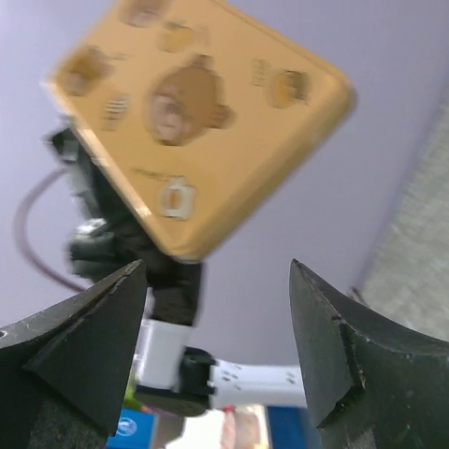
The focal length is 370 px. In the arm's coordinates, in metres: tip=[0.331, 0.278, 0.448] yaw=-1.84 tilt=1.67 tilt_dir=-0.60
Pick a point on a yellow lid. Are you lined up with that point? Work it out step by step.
Yellow lid: pixel (196, 107)
Where the gripper would land if it went straight down: right of the image
Error right in the image ≈ 0.041 m, after correcting for the viewing angle (in raw pixels, the point is left of the landing spot)
Error up in the image ≈ 0.077 m
Image right, in the arm's axes = (cos(yaw), sin(yaw)) = (cos(-1.84), sin(-1.84)) = (-0.266, -0.964)
Image up, in the arm's axes = (-sin(yaw), cos(yaw)) = (0.964, -0.266)
Move = error right * image right + error up * image up = 0.041 * (-0.266, -0.964) + 0.077 * (0.964, -0.266) = (0.063, -0.060) m
Goal = tip + move = (0.331, 0.278) + (0.063, -0.060) = (0.394, 0.218) m
Distance to move = sqrt(0.063^2 + (-0.060)^2) = 0.087 m
Lined up (within 0.02 m)? 0.087 >= 0.02, so no
